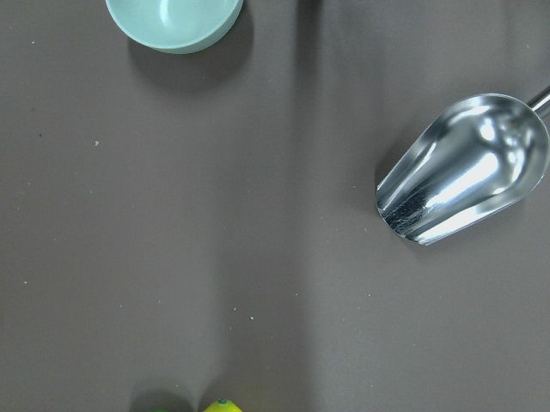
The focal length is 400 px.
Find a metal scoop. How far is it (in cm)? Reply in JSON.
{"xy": [482, 156], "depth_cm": 34.7}
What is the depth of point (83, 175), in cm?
42.7
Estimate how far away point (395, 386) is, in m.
0.379
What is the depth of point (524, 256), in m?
0.363
